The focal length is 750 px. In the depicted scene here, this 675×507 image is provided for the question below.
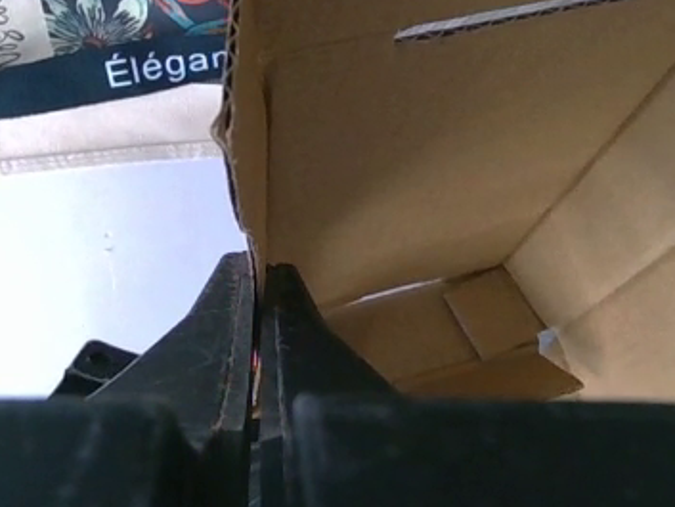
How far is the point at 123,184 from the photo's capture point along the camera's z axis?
2.295 feet

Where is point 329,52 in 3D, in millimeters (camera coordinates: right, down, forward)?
(-1, -27, 98)

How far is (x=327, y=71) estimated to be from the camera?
0.10 m

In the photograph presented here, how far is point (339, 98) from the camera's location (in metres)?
0.11

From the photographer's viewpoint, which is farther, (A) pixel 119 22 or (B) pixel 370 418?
(A) pixel 119 22

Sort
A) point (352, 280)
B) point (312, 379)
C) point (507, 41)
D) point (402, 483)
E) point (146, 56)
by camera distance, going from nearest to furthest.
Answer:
1. point (402, 483)
2. point (312, 379)
3. point (507, 41)
4. point (352, 280)
5. point (146, 56)

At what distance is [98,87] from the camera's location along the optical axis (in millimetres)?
437

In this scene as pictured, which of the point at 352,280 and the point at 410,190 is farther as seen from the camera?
the point at 352,280

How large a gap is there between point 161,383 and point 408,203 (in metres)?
0.09

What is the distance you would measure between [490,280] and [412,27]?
0.13 meters

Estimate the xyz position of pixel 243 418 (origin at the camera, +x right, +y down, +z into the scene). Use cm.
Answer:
(-1.0, 1.7, 8.0)

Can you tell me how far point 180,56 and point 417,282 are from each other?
0.926 feet

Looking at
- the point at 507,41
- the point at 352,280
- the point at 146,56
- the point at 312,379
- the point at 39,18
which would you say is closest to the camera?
the point at 312,379

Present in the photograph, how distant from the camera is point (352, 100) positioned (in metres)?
0.11

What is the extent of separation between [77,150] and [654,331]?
40.2 centimetres

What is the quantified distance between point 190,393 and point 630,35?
88mm

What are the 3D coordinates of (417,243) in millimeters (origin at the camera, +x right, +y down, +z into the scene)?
(19, -3, 185)

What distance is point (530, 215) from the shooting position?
191mm

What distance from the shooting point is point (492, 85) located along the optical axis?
0.397ft

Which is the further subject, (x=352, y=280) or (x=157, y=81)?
(x=157, y=81)

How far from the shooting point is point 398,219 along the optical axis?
16.6 centimetres

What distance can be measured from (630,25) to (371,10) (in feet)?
0.16

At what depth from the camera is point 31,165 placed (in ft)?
1.57
